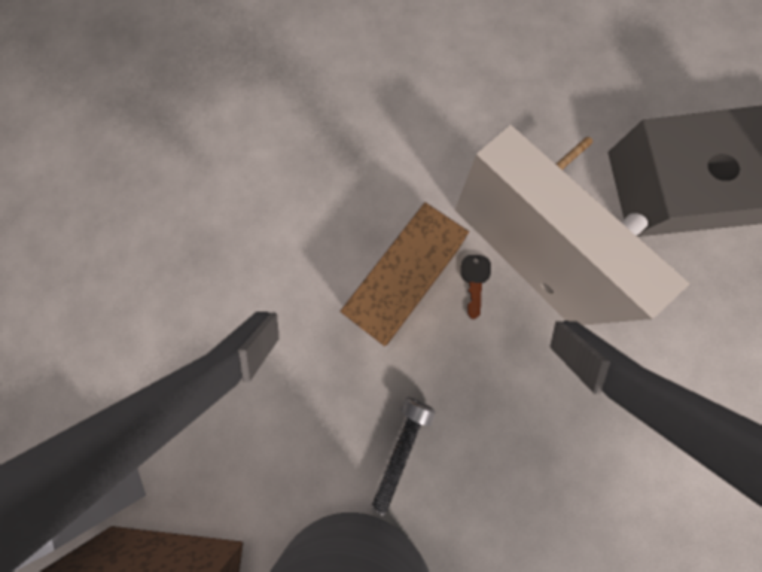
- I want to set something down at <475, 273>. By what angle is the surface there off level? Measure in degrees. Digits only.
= 1
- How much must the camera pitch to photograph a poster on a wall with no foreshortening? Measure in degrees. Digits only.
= 79
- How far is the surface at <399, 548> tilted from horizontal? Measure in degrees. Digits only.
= 87
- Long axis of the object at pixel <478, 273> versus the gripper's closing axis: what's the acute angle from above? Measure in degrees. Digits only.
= 86
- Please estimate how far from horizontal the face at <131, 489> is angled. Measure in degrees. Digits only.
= 90
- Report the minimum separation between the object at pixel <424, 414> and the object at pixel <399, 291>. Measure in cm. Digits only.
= 3
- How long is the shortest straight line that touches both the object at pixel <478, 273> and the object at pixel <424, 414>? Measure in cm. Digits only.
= 6
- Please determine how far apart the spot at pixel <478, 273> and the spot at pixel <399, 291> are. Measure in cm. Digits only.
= 6
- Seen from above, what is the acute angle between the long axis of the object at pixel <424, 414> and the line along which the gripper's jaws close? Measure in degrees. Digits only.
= 68
